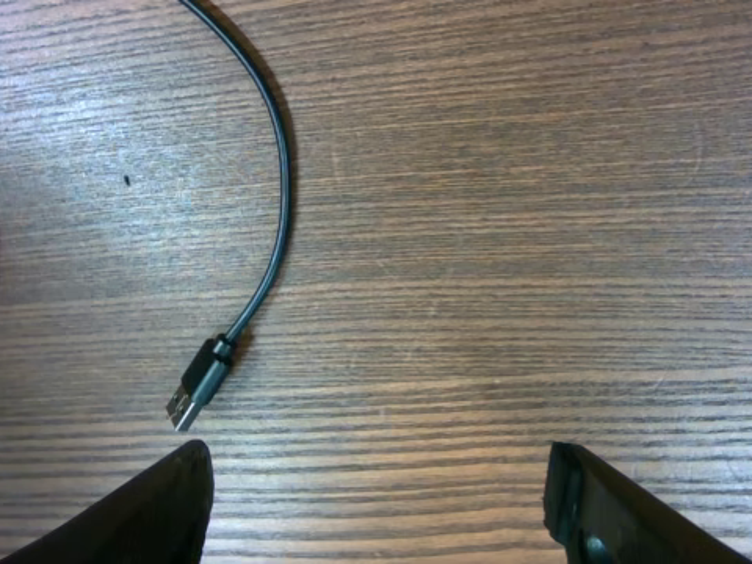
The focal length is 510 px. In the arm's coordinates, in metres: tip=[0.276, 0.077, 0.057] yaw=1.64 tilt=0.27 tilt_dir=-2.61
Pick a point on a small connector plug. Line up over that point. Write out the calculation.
Small connector plug: at (209, 368)
Spot straight below the gripper: (414, 349)
Error right in the picture ≈ -0.067 m
Error up in the picture ≈ -0.009 m
Picture right, in the arm's axes = (cos(yaw), sin(yaw)) = (cos(1.64), sin(1.64)) = (-0.069, 0.998)
Picture up, in the arm's axes = (-sin(yaw), cos(yaw)) = (-0.998, -0.069)
Move = error right * picture right + error up * picture up = -0.067 * (-0.069, 0.998) + (-0.009) * (-0.998, -0.069) = (0.014, -0.066) m
New position = tip + move = (0.276, 0.077) + (0.014, -0.066) = (0.290, 0.011) m
Distance to move = sqrt(0.014^2 + (-0.066)^2) = 0.067 m
Lined up before moving (within 0.02 m)? 0.067 >= 0.02, so no
